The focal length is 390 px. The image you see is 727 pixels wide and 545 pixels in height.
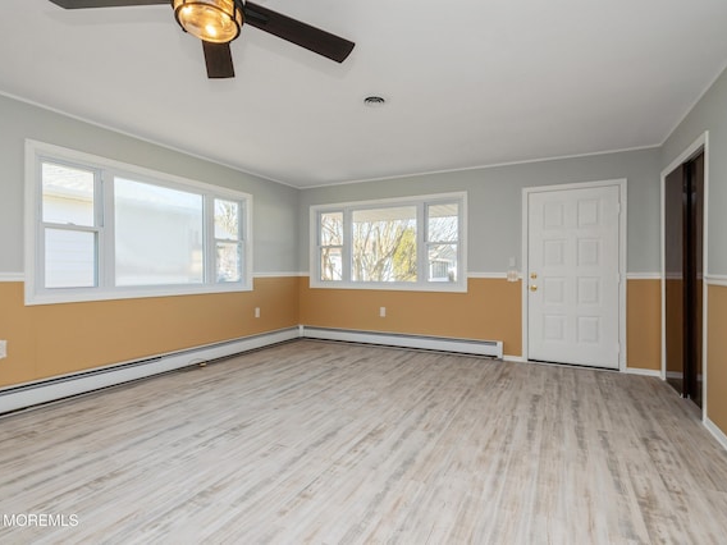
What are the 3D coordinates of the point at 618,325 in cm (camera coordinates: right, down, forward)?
(281, 58, 435)

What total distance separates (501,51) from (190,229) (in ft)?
12.3

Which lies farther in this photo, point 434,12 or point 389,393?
point 389,393

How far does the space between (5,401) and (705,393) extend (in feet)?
17.0

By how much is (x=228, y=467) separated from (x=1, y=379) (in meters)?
2.13

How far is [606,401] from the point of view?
11.1 ft

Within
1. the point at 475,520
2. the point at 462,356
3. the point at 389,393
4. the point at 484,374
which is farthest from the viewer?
the point at 462,356

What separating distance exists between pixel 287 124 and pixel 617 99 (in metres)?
2.71

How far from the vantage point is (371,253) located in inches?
233

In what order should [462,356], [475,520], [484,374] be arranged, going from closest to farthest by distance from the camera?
[475,520] < [484,374] < [462,356]

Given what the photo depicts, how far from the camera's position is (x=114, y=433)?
8.81 ft

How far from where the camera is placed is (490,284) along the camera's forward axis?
499 centimetres

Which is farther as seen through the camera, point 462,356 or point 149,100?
point 462,356

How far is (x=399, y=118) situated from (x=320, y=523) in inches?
119

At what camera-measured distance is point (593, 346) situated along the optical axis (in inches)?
176

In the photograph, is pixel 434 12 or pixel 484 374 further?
pixel 484 374

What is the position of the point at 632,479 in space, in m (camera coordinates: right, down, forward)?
(1.46, 1.12, 2.14)

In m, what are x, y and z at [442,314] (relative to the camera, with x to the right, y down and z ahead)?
(1.06, 0.56, 5.30)

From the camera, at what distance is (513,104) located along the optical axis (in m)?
3.13

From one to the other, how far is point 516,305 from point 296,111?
336 centimetres

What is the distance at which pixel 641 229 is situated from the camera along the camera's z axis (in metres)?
4.26

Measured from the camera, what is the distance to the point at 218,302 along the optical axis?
4.88m

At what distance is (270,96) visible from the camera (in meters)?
3.01
